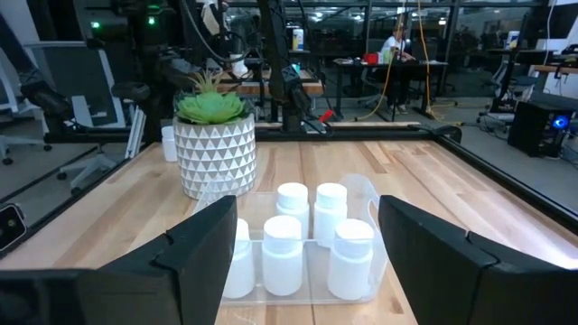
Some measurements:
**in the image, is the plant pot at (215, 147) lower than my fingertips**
no

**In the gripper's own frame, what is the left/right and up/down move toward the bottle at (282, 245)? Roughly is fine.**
16 millimeters left and 98 millimeters down

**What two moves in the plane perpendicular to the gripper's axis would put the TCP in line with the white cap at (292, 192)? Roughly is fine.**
6 millimeters left and 97 millimeters down

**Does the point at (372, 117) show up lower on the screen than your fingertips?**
no

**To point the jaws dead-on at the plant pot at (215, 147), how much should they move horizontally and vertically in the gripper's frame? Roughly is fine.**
119 millimeters left and 77 millimeters down

